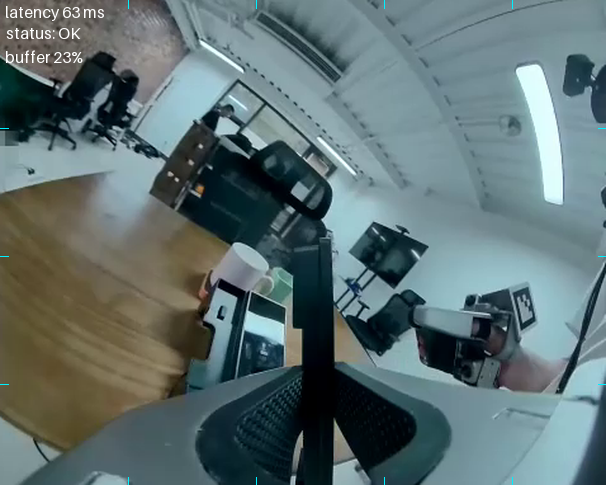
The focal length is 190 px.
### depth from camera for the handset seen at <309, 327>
Roughly 0.09 m

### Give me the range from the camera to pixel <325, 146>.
Roughly 3.81 m

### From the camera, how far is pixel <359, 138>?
Roughly 2.95 m

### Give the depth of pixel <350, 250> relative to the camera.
Roughly 3.01 m

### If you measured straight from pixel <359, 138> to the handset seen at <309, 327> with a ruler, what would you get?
Roughly 3.51 m

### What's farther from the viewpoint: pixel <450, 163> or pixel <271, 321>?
Pixel <450, 163>

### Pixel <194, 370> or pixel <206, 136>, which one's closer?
Pixel <194, 370>

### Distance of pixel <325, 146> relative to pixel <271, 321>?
Roughly 4.18 m

